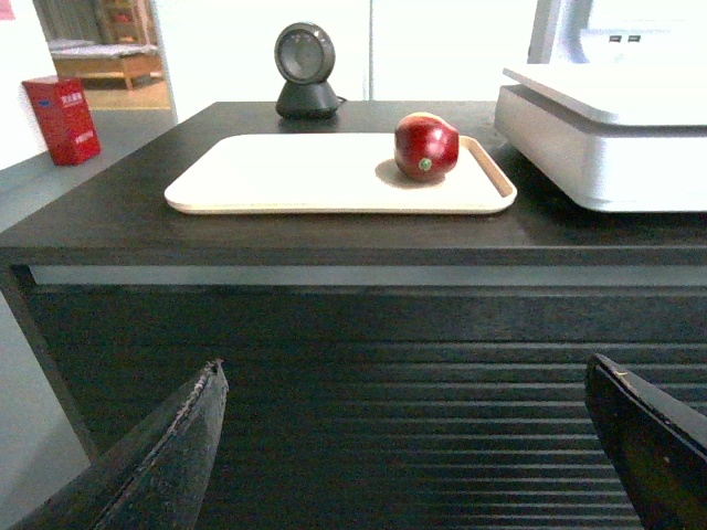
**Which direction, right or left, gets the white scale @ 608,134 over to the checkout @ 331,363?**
left

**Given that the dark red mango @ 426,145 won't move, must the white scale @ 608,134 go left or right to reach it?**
left

